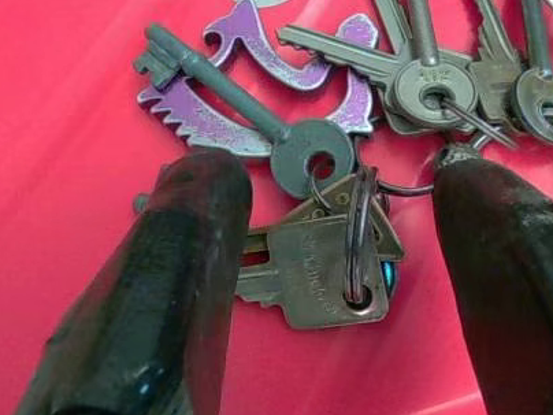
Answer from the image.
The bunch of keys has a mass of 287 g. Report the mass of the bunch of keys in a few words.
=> 287 g
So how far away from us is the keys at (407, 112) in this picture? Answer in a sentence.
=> It's about 11.9 centimetres away.
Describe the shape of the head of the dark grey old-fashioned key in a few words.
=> Round with a hole
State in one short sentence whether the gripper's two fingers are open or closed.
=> The gripper's fingers are open.
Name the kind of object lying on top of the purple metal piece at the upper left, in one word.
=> Key
